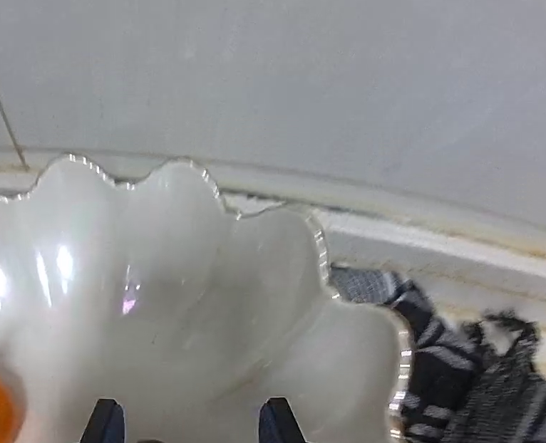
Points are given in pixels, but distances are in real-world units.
[INFO] range point 415,33 to point 390,229: 10 cm
[INFO] point 117,162 depth: 24 cm
[INFO] deeper object, point 415,33 vs point 172,80: point 172,80
[INFO] depth of point 362,288: 22 cm
